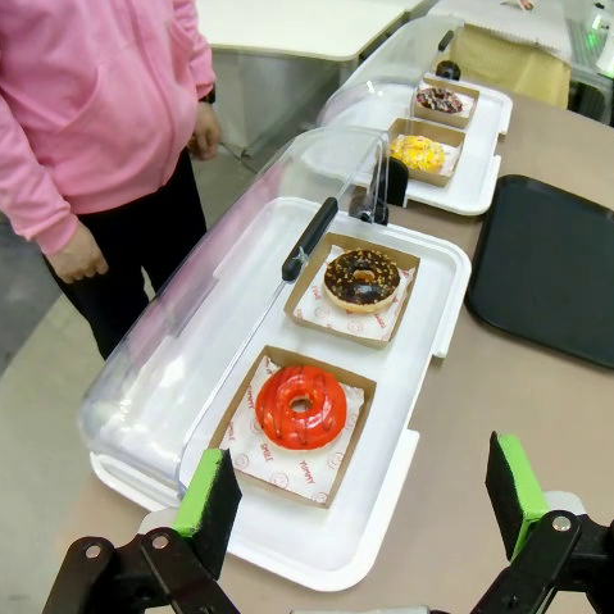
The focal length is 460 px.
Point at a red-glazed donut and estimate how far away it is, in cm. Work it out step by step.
Position in the image: (309, 428)
Edges: (255, 407), (345, 407)
Size in pixels = 345 - 255 = 90 px
Physical size: about 9.1 cm
Distance = focal length * physical size / size in pixels = 460 * 9.1 / 90 = 46.5 cm
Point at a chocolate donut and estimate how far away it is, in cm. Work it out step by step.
Position in the image: (360, 281)
Edges: (324, 280), (399, 280)
Size in pixels = 399 - 324 = 75 px
Physical size: about 9.3 cm
Distance = focal length * physical size / size in pixels = 460 * 9.3 / 75 = 57.0 cm
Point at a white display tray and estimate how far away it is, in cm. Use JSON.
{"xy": [321, 549], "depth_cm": 40.7}
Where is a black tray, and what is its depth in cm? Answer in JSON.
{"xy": [554, 280], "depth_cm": 60.9}
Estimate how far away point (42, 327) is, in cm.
166.7
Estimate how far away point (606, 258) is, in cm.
64.1
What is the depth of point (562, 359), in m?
0.54
